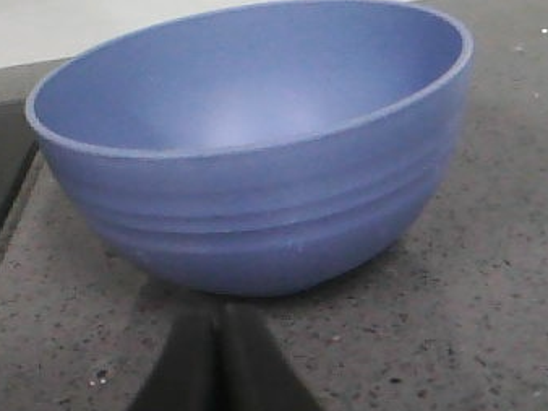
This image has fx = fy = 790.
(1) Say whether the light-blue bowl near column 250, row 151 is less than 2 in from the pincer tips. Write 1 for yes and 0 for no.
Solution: 0
